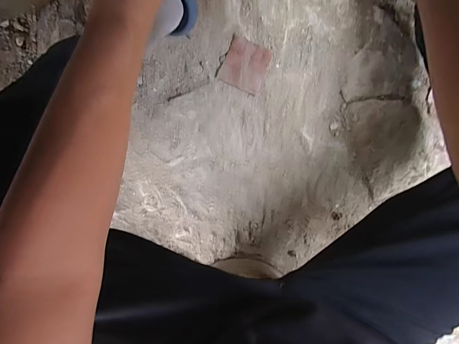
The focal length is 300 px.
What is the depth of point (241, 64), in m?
0.510
